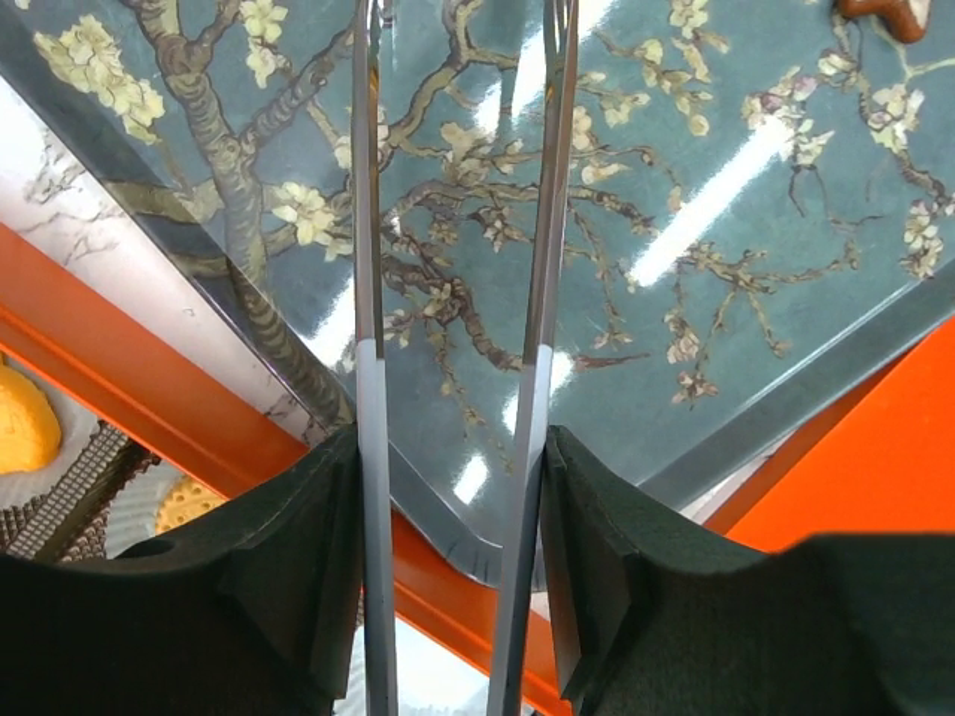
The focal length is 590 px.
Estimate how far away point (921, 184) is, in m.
0.235
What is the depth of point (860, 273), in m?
0.242
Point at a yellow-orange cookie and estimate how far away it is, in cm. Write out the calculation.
Position in the image: (32, 436)
Opposite edges: (30, 381), (30, 470)
Apparent size = 470 - 381 = 89 px
Real size ≈ 3.3 cm
Distance from the camera = focal length × real size / apparent size = 590 × 3.3 / 89 = 21.9 cm
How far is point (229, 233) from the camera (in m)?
0.215
